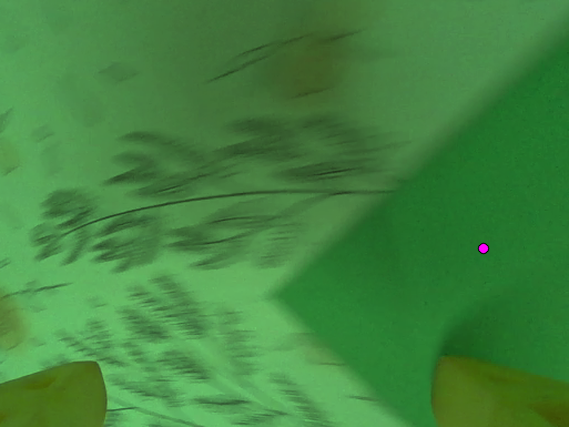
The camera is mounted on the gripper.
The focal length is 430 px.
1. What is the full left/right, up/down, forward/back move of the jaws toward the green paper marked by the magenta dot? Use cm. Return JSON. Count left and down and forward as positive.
{"left_cm": -4.0, "down_cm": -3.1, "forward_cm": 0.2}
